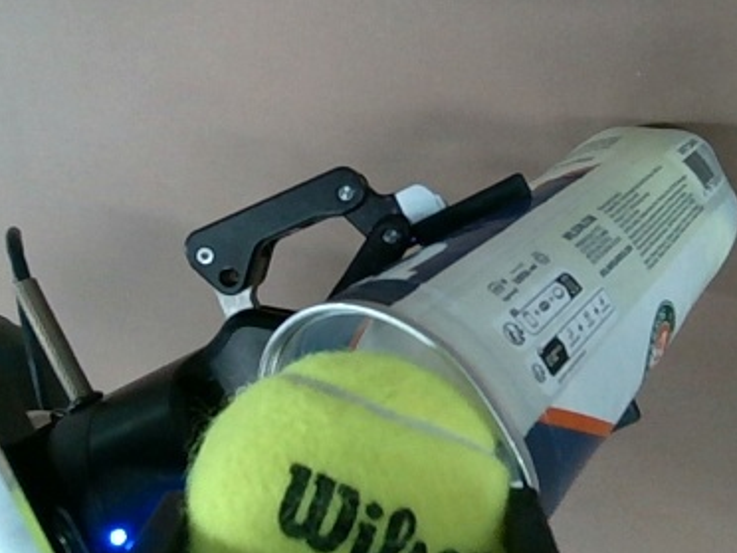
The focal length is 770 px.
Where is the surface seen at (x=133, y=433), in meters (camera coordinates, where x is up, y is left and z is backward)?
(-0.046, 0.068, -0.229)

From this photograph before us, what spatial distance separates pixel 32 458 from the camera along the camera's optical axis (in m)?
0.225

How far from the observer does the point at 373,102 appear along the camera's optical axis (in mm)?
404

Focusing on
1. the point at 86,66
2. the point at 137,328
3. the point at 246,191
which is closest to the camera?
the point at 246,191

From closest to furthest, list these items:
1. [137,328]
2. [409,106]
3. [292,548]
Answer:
[292,548], [409,106], [137,328]

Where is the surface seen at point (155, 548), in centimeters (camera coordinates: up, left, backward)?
(-4.6, 3.6, -13.5)

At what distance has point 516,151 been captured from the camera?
0.363m

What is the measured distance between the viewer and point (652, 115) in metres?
0.315

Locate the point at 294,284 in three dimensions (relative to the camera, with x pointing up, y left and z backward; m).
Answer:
(-0.005, 0.048, -0.500)

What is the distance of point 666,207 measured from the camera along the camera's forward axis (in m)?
0.256

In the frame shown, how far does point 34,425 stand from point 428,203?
14.4 centimetres

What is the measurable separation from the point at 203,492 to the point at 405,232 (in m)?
0.119

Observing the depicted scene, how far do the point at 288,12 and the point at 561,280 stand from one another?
0.903 ft

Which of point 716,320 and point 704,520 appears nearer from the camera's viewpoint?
point 716,320

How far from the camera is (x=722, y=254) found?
28.6 centimetres

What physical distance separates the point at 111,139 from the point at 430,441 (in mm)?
494

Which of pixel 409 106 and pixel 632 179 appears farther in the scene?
pixel 409 106

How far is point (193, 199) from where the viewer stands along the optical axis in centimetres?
53.6

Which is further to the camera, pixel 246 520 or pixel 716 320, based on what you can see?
pixel 716 320

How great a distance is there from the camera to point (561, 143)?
0.346 metres

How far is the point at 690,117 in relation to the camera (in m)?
0.306

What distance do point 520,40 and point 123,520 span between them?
0.251 metres

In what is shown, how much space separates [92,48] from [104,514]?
0.404 m
